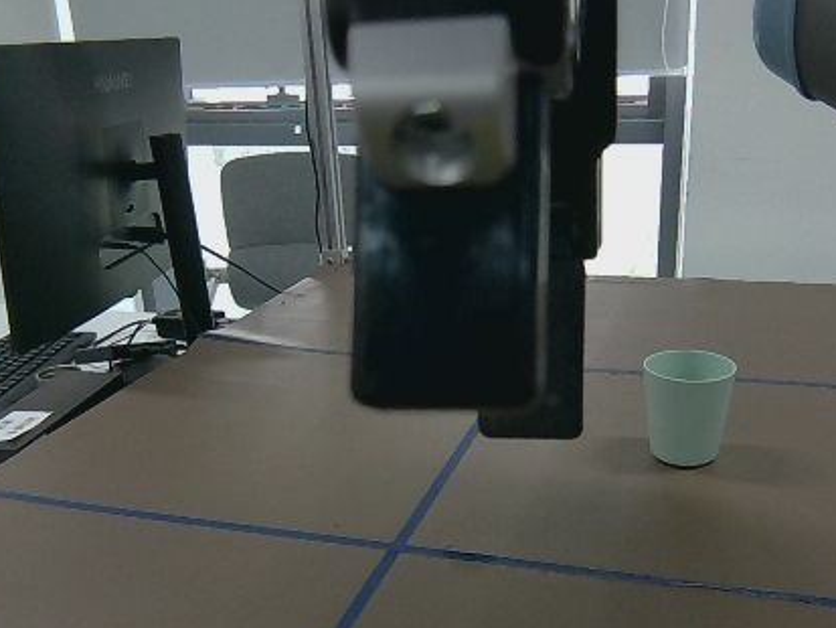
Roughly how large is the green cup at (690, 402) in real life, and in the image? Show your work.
Real span ≈ 10.4 cm
Edges: (690, 351), (690, 466)
Span in pixels = 466 − 351 = 115 px
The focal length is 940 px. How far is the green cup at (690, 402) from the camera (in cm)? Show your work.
Depth = focal length × real span / span in pixels = 940 × 10.4 / 115 = 85.0 cm
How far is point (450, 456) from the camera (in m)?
0.840
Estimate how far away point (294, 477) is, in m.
0.809
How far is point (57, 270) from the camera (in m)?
1.059
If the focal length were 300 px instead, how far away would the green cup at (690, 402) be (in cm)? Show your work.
Depth = focal length × real span / span in pixels = 300 × 10.4 / 115 = 27.1 cm
